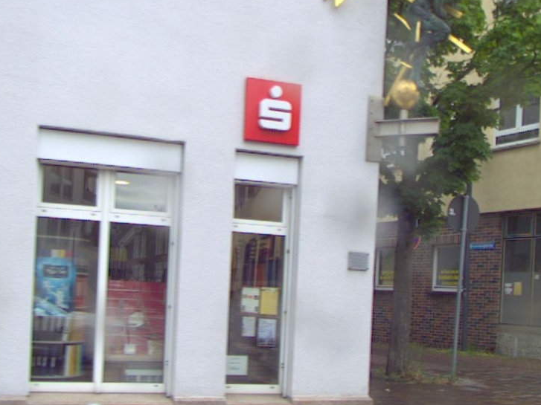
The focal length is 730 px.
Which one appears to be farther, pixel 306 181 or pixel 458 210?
pixel 458 210

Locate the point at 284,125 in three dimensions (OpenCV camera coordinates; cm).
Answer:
(13, -80, 827)

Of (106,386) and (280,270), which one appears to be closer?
(106,386)

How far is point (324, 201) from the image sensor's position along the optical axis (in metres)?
8.46

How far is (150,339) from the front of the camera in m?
8.15

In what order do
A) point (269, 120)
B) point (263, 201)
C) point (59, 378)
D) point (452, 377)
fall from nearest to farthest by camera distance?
point (59, 378), point (269, 120), point (263, 201), point (452, 377)

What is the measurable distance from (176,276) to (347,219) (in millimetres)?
2161

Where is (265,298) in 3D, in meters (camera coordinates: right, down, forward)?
(-0.07, 1.06, 8.37)

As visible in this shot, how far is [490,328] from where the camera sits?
18.8 meters

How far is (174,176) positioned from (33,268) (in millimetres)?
1777

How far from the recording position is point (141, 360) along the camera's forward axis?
8179 millimetres

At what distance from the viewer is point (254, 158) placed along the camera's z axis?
8.23m

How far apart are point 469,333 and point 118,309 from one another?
13.2 meters

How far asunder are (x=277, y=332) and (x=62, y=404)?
2579mm

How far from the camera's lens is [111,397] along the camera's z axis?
7.24 m

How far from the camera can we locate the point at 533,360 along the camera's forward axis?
49.6 feet

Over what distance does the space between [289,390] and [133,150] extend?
3.08 metres

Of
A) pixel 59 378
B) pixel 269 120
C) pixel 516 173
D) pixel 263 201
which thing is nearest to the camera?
pixel 59 378

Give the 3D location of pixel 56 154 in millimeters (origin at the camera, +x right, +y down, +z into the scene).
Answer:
(-2175, -471, 7342)

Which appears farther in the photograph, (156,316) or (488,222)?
(488,222)

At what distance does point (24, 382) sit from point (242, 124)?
349cm

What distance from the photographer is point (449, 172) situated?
1205cm

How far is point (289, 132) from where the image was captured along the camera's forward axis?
326 inches
